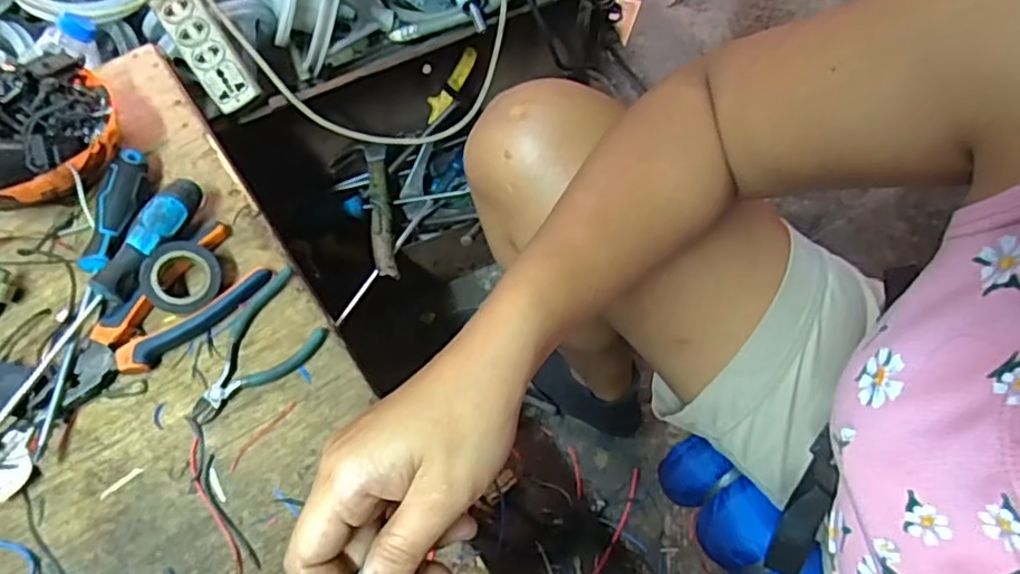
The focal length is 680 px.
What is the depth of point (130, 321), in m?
0.52
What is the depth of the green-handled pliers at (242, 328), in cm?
52.9
